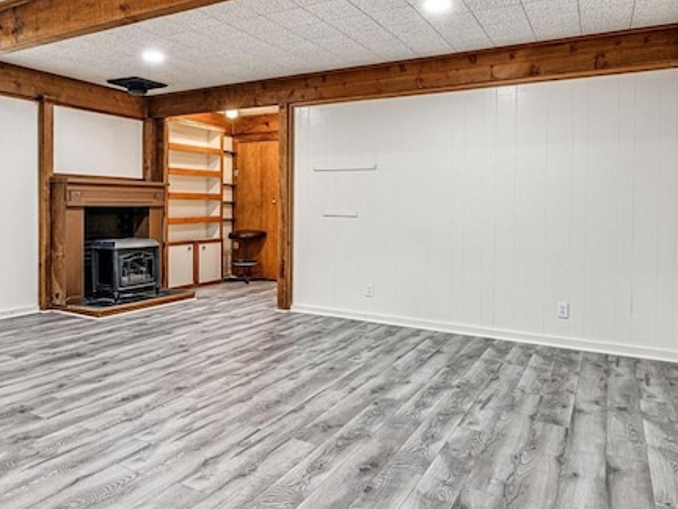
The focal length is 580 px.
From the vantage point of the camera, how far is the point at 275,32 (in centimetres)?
464

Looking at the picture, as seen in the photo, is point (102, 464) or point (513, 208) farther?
point (513, 208)

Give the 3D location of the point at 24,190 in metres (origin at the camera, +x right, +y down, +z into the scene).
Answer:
(-3.30, -0.67, 5.88)

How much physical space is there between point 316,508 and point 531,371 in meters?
2.51

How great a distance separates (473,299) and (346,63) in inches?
101

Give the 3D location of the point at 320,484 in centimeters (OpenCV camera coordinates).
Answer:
(-8, 96, 240)

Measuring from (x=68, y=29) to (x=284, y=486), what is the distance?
10.3 feet

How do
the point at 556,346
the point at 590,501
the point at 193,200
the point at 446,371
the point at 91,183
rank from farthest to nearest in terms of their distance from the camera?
the point at 193,200 → the point at 91,183 → the point at 556,346 → the point at 446,371 → the point at 590,501

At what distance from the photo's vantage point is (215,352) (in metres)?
4.52

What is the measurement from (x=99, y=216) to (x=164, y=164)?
3.65ft

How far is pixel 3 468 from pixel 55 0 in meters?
2.94

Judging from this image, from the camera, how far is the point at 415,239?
5783mm

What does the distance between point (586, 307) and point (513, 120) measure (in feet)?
5.61

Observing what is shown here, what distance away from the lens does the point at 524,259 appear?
526 centimetres

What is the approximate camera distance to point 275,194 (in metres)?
9.10

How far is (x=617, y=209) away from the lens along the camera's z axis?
4.87 metres

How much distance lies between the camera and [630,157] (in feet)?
15.7

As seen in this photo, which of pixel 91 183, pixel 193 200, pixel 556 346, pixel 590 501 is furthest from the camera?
pixel 193 200

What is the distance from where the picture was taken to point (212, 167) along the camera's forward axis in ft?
29.6

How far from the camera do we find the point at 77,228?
624cm

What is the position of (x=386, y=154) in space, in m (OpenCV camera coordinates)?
(0.47, -0.99, 5.90)

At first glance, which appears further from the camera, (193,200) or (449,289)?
(193,200)

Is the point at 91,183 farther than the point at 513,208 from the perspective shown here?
Yes
